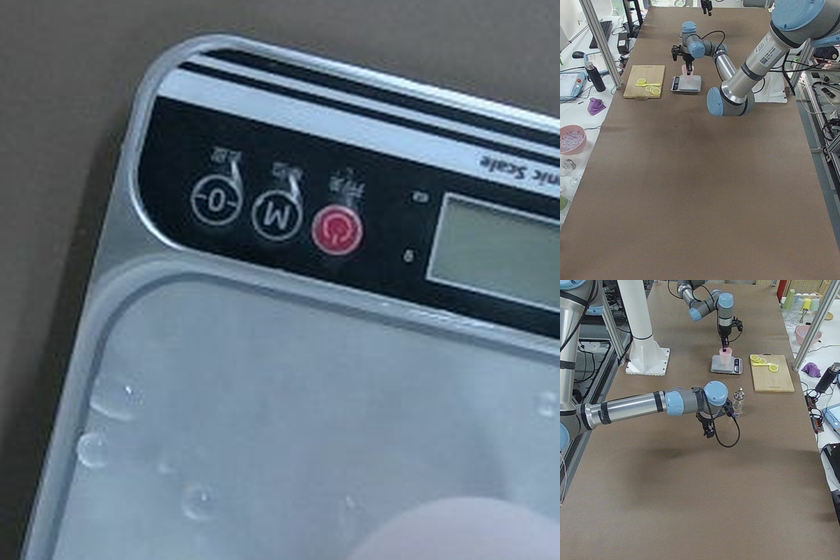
- Tell me the distance from the camera to the scale located at (207, 549). No need to be exact. Spell it out.
- two hundred thirty-one millimetres
- Please tell me the depth of the surface at (425, 23) as seen from the camera. No need to be exact. Spell it out.
- two hundred seventy-four millimetres
- does the surface at (175, 205) exceed 320 millimetres in distance from the camera
- no
- Give me the range from the camera to the surface at (15, 405). No need to be exact. Spell it out.
- two hundred sixty-three millimetres
- What distance separates the surface at (69, 303) from the camera? No need to be exact. Spell it out.
- two hundred sixty-four millimetres
